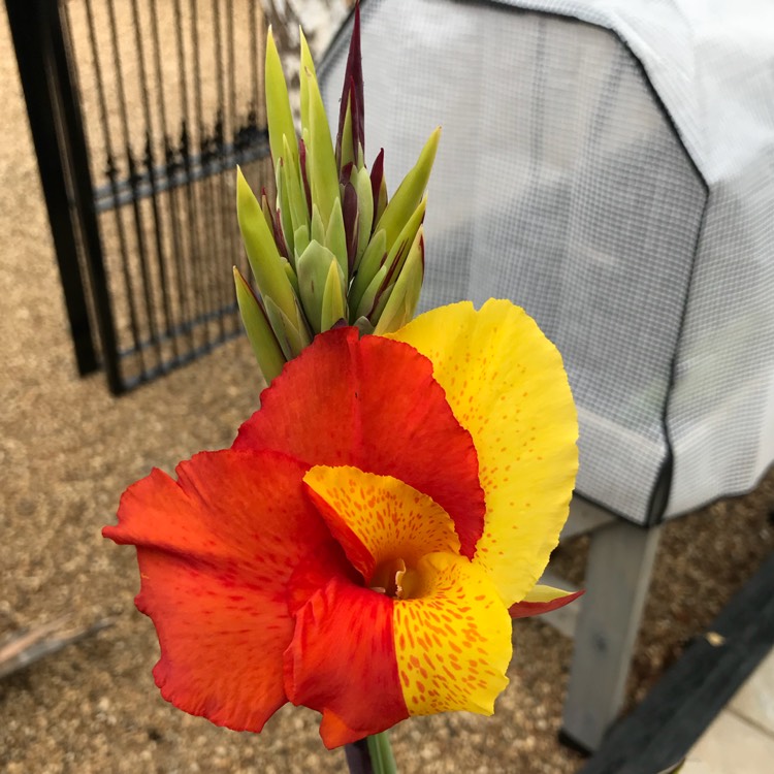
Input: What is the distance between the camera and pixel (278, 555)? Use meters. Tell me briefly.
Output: Pixel (278, 555) lies at roughly 0.340 meters from the camera.
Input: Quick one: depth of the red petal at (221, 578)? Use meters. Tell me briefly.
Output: Along the camera's viewing axis, the red petal at (221, 578) is 0.336 meters out.
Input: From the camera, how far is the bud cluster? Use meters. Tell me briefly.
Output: The depth of the bud cluster is 0.340 meters.
